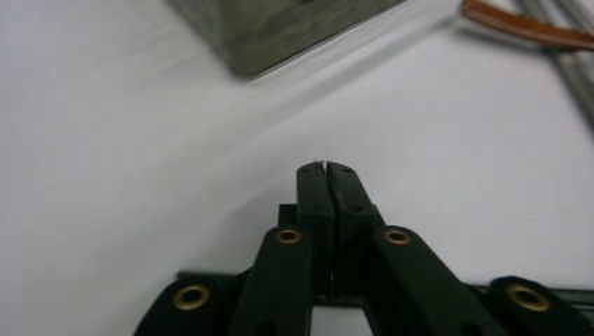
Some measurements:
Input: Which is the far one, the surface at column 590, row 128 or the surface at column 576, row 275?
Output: surface at column 590, row 128
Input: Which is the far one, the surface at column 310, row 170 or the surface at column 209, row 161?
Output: surface at column 209, row 161
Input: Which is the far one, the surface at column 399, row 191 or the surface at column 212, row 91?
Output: surface at column 212, row 91
